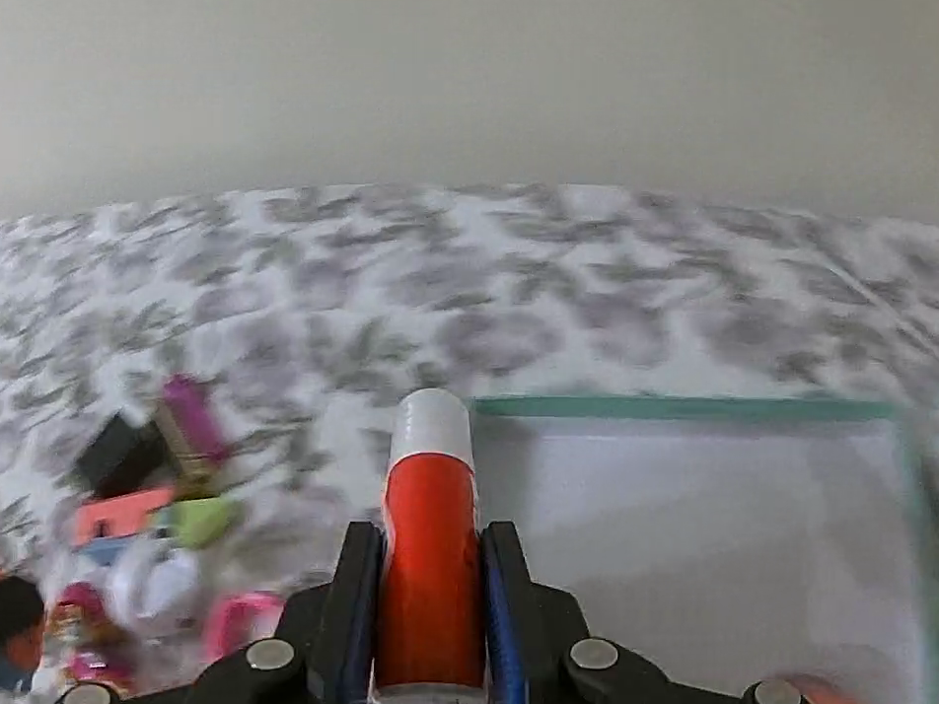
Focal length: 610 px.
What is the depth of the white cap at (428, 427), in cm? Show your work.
True size ≈ 1.8 cm
Edges: (394, 426), (469, 429)
Size in pixels = √((469 − 394)² + (429 − 426)²) = 75 px
Distance = focal length × true size / size in pixels = 610 × 1.8 / 75 = 14.6 cm
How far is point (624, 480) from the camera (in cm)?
28.8
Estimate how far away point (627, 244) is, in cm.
38.9
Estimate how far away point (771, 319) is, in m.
0.326
